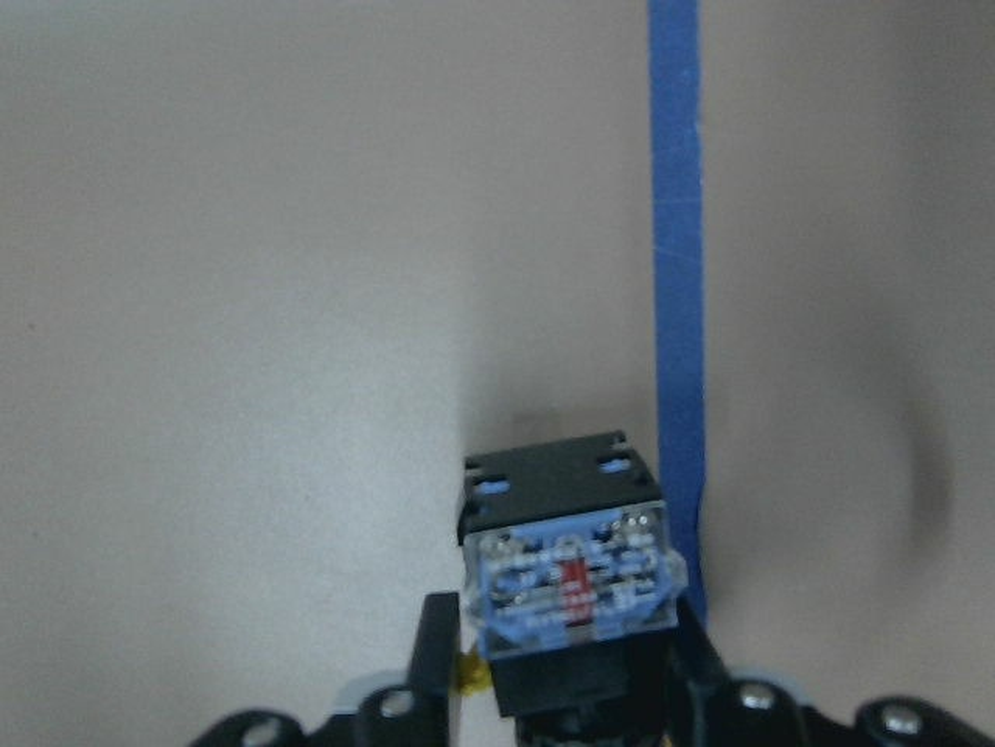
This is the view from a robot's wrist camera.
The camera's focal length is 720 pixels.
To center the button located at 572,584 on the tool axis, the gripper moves 0.1 centimeters to the right and 2.7 centimeters up.
